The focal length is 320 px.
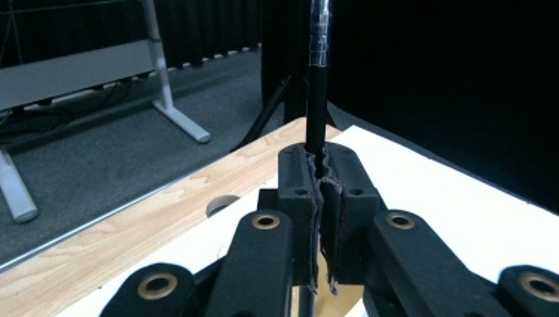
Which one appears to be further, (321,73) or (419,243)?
(321,73)

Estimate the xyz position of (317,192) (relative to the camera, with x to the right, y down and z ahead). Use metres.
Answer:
(0.011, 0.009, 0.089)

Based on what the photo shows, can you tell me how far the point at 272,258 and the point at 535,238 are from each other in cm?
40.2

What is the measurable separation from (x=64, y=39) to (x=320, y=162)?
192.6 cm

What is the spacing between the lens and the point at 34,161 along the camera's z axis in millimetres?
1408

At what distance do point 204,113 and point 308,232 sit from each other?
1.77 m

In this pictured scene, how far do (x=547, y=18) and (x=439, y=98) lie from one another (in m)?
0.27

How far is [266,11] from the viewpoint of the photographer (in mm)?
1339

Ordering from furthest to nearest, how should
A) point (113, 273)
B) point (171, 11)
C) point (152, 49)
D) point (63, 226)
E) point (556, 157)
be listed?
point (171, 11), point (152, 49), point (63, 226), point (556, 157), point (113, 273)

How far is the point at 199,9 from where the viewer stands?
84.60 inches

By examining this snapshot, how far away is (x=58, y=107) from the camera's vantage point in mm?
1769

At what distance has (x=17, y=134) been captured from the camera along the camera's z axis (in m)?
1.56

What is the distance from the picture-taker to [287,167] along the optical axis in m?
0.10

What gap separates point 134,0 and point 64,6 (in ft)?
1.16

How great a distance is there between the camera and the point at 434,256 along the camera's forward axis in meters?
0.06

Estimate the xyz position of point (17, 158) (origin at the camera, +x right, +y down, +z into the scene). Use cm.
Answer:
(-115.9, 0.0, 142.1)

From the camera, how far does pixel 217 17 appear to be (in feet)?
7.46

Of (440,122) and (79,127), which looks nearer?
(440,122)

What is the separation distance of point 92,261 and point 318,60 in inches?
13.09

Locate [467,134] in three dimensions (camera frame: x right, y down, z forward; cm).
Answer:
(48.2, -6.1, 81.5)

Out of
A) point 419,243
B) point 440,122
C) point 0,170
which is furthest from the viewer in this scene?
point 0,170

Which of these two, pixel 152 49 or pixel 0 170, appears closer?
pixel 0 170

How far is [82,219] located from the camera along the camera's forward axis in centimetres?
116.3
